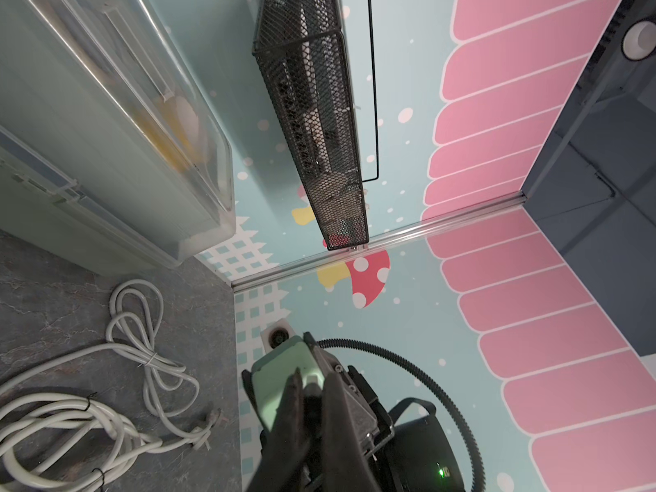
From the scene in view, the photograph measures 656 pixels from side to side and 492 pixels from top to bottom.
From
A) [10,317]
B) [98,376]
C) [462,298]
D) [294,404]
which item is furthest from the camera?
[462,298]

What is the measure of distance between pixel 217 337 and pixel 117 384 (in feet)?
1.047

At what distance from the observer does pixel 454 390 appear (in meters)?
0.684

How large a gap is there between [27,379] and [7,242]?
0.140 m

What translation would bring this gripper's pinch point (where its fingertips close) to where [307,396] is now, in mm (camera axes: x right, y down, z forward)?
(-2, 2, 2)

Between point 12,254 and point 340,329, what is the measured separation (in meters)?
0.682

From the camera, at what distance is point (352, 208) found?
44.8cm

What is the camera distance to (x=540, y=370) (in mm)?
673

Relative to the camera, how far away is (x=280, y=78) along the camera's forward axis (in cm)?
26.5

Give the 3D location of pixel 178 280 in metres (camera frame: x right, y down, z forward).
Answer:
(-0.327, 0.070, 0.581)

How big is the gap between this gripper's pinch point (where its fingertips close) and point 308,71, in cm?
26.5

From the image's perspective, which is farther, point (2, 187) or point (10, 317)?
point (10, 317)

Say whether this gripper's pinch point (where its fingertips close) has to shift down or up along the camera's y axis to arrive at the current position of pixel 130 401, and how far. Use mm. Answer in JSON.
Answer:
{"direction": "down", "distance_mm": 162}

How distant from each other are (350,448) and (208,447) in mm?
613

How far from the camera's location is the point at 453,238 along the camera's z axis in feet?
2.852

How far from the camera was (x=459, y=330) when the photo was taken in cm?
74.3

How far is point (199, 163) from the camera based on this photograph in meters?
0.319

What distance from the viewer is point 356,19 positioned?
0.404m

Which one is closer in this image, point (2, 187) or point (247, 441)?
point (2, 187)

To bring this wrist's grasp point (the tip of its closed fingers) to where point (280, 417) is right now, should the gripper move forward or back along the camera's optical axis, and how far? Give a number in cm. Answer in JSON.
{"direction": "back", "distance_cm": 2.1}

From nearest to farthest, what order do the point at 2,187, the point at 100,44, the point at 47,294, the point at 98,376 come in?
the point at 100,44 < the point at 2,187 < the point at 47,294 < the point at 98,376

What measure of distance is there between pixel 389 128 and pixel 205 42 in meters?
0.371

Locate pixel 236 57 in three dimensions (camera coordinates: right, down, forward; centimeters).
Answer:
(-13.8, -26.6, 39.8)

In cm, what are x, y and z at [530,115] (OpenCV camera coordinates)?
(45.8, -27.9, 64.5)

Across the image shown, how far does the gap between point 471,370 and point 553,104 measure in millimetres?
605

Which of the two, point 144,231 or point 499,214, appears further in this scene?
point 499,214

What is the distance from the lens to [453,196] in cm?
82.8
